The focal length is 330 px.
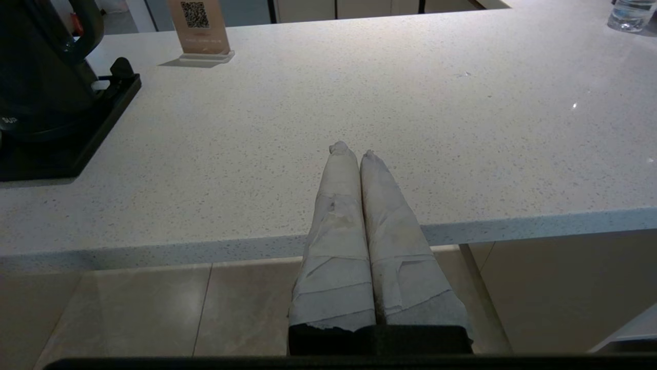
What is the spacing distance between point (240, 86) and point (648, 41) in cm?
72.0

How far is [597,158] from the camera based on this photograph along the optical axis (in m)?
0.382

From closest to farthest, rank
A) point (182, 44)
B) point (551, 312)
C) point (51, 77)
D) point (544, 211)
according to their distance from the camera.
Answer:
point (544, 211) → point (51, 77) → point (182, 44) → point (551, 312)

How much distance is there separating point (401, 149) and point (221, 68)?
373mm

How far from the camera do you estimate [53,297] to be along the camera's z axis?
1.174m

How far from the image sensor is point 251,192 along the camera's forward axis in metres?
0.366

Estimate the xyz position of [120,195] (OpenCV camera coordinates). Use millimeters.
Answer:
(-235, 10, 373)

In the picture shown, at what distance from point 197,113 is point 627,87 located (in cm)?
64.0

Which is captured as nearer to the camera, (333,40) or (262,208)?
(262,208)

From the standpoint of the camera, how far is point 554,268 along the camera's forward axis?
2.435 feet

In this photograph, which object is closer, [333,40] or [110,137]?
[110,137]

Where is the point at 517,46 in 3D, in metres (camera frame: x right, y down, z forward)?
(0.343, -0.254, 0.590)

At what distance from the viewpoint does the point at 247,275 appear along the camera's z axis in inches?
53.04

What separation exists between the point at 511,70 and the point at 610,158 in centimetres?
21.6

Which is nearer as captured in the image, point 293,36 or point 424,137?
point 424,137

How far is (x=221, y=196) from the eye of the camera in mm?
365

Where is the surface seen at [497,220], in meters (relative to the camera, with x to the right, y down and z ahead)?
(0.169, 0.034, 0.328)

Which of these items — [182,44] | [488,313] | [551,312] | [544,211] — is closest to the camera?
[544,211]

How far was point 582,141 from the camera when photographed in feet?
1.319

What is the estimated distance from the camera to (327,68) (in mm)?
565

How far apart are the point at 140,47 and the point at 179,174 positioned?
0.433 meters

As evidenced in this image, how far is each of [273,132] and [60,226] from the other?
25.6 centimetres

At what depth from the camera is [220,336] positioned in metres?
1.179
